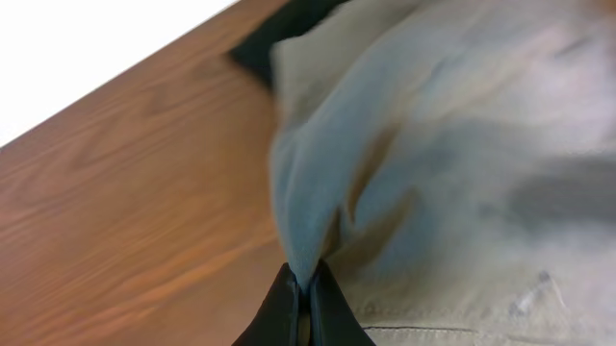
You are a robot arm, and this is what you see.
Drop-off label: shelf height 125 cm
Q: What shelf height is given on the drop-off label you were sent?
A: The label gives a shelf height of 125 cm.
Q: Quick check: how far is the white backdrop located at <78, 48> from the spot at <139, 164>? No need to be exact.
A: 18 centimetres.
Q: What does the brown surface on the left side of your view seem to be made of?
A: It seems to be made of wood.
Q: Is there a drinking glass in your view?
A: No, there isn't.
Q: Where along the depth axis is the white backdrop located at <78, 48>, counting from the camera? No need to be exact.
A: 42 centimetres.
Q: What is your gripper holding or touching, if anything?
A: The tips of your gripper appear to be touching the pale, crumpled cloth.
